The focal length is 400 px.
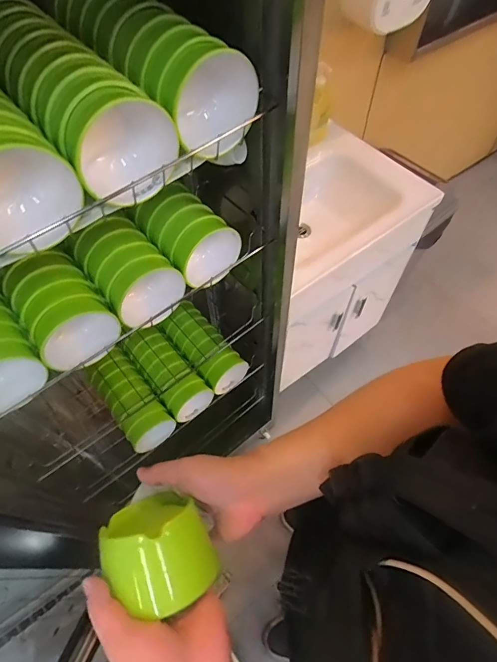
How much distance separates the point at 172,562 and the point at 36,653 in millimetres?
1191

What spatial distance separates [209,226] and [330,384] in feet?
3.859

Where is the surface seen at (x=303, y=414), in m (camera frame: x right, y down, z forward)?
(0.222, 0.338, 1.604)

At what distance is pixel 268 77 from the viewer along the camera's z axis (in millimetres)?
463

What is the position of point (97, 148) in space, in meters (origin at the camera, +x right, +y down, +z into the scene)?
(-0.161, -0.194, 0.424)

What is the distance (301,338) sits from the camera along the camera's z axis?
1.362 m

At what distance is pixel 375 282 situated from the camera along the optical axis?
135.9 centimetres

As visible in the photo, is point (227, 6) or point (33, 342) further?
point (33, 342)

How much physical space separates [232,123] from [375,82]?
4.156 feet

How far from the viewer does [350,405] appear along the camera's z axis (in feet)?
1.355

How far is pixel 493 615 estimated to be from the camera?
0.718 feet

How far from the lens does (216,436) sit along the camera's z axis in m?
1.377

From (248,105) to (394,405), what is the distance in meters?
0.371

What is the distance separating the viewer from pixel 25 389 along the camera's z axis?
1.811 ft

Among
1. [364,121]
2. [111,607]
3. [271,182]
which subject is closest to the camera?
[111,607]

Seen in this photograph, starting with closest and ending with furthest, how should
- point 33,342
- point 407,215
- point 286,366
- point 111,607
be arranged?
point 111,607 < point 33,342 < point 407,215 < point 286,366

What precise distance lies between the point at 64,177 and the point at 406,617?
1.566 feet

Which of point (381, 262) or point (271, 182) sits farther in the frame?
point (381, 262)

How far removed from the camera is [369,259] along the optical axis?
1261 millimetres

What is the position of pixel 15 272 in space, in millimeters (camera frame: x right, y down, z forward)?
(-337, -84, 575)

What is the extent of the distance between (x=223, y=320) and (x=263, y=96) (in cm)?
74.7

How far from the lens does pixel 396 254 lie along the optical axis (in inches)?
49.80

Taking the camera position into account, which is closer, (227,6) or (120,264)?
(227,6)
